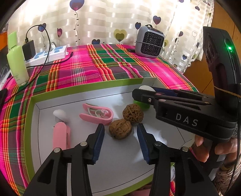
Along the camera's viewing axis, the point at column 53, row 94 is 11 centimeters out.
Measured from the camera, the farther of the pink clip at column 97, row 113 and the point at column 197, row 72 is the point at column 197, row 72.
The green-rimmed box at column 84, row 89 lies at roughly 13 centimeters from the camera.
Seen from the camera, the point at column 144, row 171 lies at a depth of 10 centimeters.
The z-distance from the camera to the point at column 139, row 60 is 31 centimeters.
The green-rimmed box at column 84, row 89 lies at a distance from the pink clip at column 97, row 113 of about 4 centimeters.
The camera is separated from the point at column 178, row 67 by 73 centimeters.
